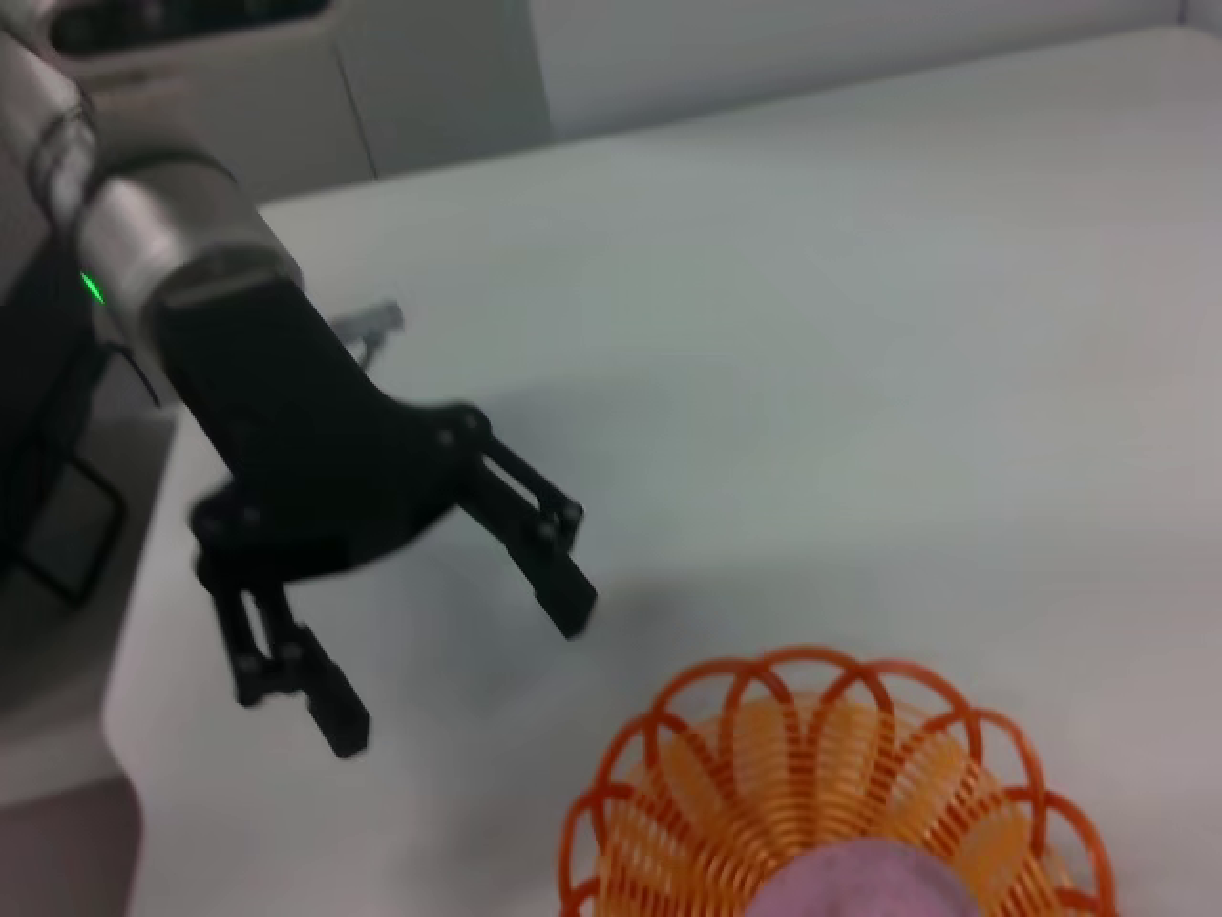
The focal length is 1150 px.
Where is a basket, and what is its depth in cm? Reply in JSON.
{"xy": [697, 810], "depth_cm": 31.5}
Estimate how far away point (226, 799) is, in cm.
36.4
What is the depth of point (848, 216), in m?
0.59
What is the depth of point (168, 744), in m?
0.39
